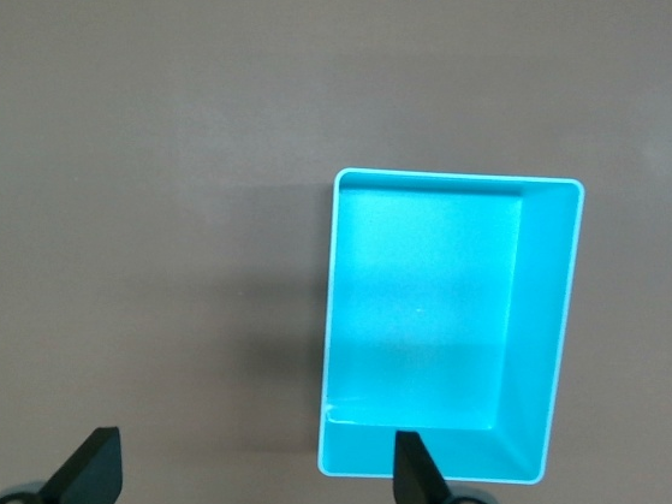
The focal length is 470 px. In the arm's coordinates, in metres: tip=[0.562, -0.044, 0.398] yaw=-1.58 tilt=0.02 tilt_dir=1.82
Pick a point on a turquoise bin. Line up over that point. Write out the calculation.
Turquoise bin: pixel (451, 265)
Where the gripper would land: (287, 283)
Offset right in the picture: about 0.195 m
Offset up in the picture: about 0.021 m
Picture right, in the arm's axes = (cos(yaw), sin(yaw)) = (cos(-1.58), sin(-1.58)) = (-0.009, -1.000)
Picture up, in the arm's axes = (-sin(yaw), cos(yaw)) = (1.000, -0.009)
Move = offset right * picture right + offset up * picture up = 0.195 * (-0.009, -1.000) + 0.021 * (1.000, -0.009) = (0.019, -0.195) m
New position = tip + move = (0.562, -0.044) + (0.019, -0.195) = (0.581, -0.239) m
Length of the move = sqrt(0.019^2 + (-0.195)^2) = 0.196 m
Lined up before the move (within 0.02 m)? 0.196 >= 0.02, so no
